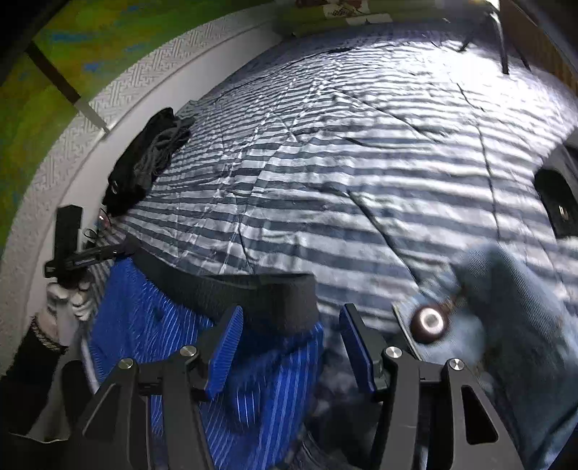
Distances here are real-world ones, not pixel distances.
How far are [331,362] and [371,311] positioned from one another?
3.9cm

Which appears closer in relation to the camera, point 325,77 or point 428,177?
point 428,177

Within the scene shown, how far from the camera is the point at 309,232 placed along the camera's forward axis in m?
0.172

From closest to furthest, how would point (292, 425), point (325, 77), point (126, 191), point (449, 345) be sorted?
1. point (449, 345)
2. point (292, 425)
3. point (325, 77)
4. point (126, 191)

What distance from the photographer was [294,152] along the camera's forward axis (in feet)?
0.757

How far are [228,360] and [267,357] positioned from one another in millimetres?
50

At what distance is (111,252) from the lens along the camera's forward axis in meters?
0.273

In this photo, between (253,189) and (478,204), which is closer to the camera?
(478,204)

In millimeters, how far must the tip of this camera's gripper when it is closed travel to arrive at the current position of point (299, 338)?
18

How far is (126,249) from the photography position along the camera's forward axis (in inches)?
11.80

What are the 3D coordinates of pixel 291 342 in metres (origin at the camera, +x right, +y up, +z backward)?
(0.001, -0.057, -0.130)

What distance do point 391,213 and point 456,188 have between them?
0.195 feet

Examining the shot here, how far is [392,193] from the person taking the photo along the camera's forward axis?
0.153 meters

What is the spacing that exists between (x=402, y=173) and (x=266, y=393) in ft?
0.618

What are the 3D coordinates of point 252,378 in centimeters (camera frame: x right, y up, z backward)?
(-2.5, -8.4, -12.8)

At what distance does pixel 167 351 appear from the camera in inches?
6.67

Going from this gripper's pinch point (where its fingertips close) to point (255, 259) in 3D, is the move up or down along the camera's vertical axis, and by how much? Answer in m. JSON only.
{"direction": "up", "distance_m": 0.029}

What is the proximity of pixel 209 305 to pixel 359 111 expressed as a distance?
0.860 feet

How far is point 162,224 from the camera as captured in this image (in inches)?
12.16

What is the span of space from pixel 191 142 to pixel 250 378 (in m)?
0.516

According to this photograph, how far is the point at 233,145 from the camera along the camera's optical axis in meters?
0.316

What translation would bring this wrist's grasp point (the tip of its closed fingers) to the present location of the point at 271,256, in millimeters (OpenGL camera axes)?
(-16, 32, -50)

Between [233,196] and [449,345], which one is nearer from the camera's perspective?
[449,345]

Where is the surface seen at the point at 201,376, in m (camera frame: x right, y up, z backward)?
(-0.032, -0.045, -0.067)

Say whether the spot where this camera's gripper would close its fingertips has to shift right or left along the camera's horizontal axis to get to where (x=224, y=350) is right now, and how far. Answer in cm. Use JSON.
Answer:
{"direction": "left", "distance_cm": 2.9}

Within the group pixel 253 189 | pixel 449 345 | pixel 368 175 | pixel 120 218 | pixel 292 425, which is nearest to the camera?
pixel 449 345

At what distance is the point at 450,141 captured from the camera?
0.479ft
